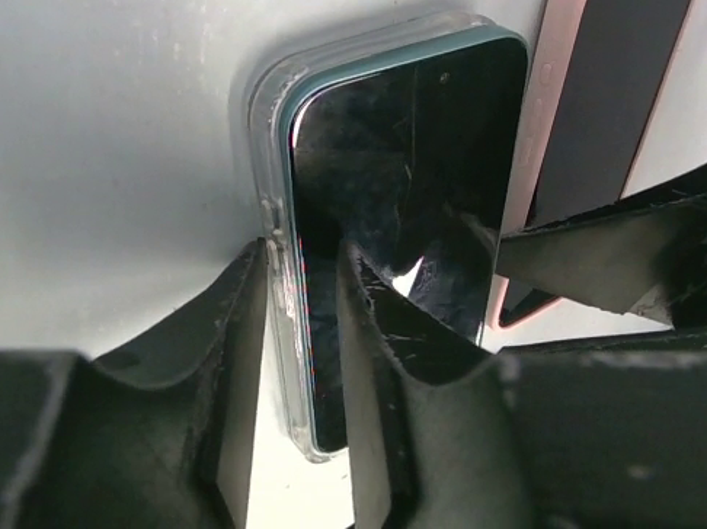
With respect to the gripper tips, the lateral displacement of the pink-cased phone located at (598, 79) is 10 cm to the right.
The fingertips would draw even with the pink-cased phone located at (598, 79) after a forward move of 7 cm.
